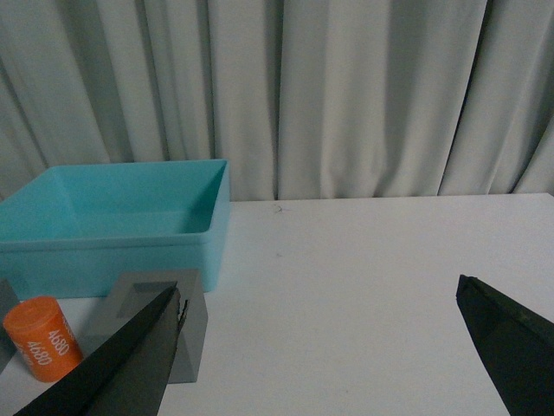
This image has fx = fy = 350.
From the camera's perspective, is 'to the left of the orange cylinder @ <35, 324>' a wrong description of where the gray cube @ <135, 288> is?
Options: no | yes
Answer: yes
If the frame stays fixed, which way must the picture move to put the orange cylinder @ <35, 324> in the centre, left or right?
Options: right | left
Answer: right
